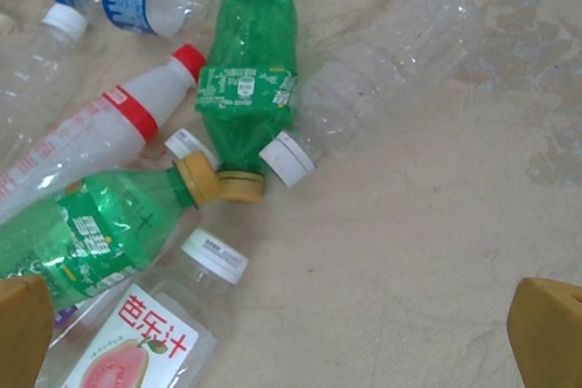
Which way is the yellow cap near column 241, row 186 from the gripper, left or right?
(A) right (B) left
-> B
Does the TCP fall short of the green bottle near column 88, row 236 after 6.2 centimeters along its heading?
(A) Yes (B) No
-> A
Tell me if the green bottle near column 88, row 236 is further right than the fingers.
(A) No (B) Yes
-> A
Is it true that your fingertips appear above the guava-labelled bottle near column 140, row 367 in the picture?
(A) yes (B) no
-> A
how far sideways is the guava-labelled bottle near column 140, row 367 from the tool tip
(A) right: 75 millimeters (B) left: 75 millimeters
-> B
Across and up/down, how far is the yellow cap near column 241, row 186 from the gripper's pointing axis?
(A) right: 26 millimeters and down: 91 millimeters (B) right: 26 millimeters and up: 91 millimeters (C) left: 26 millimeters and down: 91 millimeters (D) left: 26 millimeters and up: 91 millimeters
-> C
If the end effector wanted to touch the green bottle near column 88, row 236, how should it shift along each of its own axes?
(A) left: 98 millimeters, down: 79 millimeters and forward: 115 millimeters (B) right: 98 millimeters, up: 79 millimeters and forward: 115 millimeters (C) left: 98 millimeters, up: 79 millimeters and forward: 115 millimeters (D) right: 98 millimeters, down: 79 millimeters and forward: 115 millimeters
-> A
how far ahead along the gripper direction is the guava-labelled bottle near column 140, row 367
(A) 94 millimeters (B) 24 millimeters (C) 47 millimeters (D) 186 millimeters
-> A
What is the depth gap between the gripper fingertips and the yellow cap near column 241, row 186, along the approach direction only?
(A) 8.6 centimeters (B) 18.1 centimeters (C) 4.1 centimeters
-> B
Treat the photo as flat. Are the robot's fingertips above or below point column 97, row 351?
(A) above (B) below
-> A
